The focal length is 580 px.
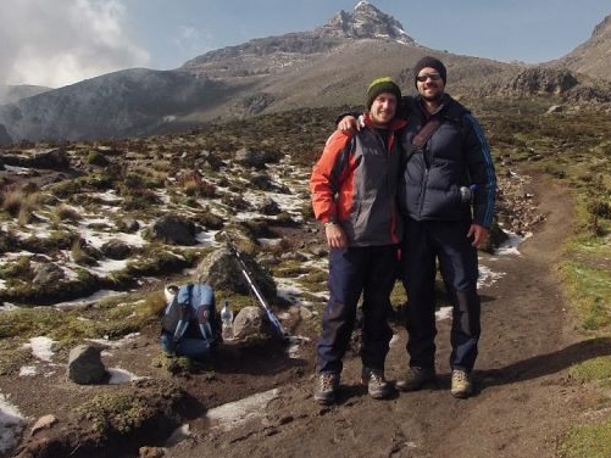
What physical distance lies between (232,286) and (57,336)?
102 inches

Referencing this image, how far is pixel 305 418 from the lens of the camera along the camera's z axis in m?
6.33

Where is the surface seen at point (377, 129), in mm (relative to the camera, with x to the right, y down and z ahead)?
(774, -1059, 6015)

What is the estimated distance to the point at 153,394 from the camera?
661 centimetres

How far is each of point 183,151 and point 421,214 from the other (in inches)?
933

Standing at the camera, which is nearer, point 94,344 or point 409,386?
point 409,386

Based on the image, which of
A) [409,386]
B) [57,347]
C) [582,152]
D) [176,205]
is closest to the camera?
[409,386]

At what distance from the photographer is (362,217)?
5.93 metres

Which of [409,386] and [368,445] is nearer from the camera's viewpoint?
[368,445]

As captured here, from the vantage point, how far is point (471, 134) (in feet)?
19.6

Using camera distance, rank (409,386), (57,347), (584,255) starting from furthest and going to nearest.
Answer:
1. (584,255)
2. (57,347)
3. (409,386)

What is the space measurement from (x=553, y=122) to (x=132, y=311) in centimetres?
4618

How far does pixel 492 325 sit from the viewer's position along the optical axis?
29.8ft

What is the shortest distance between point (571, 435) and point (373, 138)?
10.5ft

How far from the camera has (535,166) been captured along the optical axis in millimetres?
28252

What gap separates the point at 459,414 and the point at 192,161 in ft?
65.8

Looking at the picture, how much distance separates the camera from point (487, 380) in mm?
6762

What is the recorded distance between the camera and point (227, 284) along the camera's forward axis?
9768mm

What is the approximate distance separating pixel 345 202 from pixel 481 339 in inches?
149

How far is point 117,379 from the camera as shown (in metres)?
7.22

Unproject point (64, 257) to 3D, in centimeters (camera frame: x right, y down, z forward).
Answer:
(-454, 46, 1186)

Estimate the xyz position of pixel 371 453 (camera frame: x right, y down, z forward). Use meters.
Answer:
(0.62, 1.98, 5.52)

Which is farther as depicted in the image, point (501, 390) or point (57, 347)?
point (57, 347)
